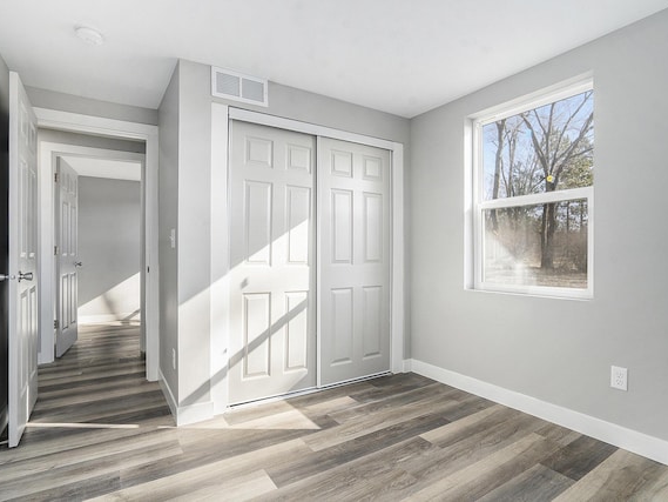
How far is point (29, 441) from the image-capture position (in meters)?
2.19

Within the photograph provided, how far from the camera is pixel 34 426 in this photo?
7.85 ft

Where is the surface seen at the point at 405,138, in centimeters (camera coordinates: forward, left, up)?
(362, -67, 106)

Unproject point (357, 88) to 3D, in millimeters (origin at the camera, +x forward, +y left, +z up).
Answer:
(2995, -180, 1264)

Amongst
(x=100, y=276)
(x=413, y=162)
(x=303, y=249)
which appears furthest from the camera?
(x=100, y=276)

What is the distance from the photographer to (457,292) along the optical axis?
319 centimetres

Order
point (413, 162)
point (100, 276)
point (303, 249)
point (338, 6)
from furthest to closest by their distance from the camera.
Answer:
point (100, 276) → point (413, 162) → point (303, 249) → point (338, 6)

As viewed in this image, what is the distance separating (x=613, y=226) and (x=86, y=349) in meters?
5.06

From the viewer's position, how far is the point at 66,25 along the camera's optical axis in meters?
2.12

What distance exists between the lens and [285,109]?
291 centimetres

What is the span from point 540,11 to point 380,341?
2.63m

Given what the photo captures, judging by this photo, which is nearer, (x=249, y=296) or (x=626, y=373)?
(x=626, y=373)

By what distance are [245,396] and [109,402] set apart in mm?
1016

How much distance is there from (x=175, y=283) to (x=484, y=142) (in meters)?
2.61

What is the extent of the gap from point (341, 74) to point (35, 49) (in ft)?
6.41

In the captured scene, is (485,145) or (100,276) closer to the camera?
(485,145)

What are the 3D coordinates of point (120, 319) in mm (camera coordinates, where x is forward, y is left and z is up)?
(6302, 3561, -1133)

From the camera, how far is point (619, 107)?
2.24 meters

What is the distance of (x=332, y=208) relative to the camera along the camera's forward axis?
3.20 metres

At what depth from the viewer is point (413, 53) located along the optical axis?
246 cm

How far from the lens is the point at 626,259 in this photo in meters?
2.20

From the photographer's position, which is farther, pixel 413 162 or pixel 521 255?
pixel 413 162

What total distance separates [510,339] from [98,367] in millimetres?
3683
